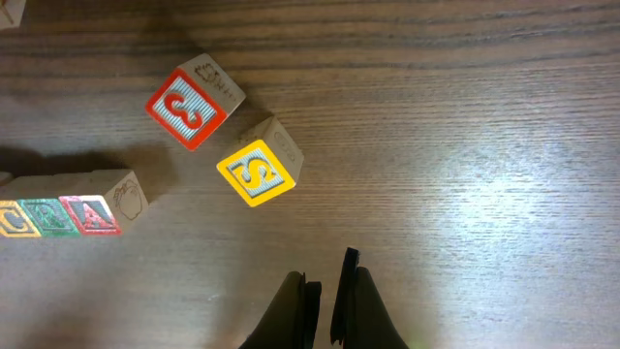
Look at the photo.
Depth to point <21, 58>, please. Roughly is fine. 0.17 meters or so.
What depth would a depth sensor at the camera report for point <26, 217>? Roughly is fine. I'd estimate 0.20 meters.
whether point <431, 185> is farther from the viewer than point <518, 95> yes
